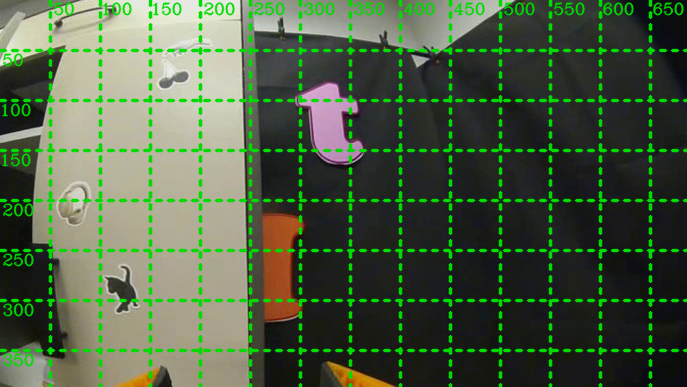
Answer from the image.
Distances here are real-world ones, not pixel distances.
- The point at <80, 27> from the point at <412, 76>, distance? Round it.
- 79 centimeters.
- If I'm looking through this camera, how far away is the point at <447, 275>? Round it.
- 73 centimeters.
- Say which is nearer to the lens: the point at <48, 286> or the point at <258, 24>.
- The point at <48, 286>.
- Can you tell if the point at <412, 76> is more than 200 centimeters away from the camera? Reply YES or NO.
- NO.
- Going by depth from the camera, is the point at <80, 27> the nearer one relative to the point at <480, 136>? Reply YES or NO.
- YES.
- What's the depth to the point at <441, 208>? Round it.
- 76 centimeters.
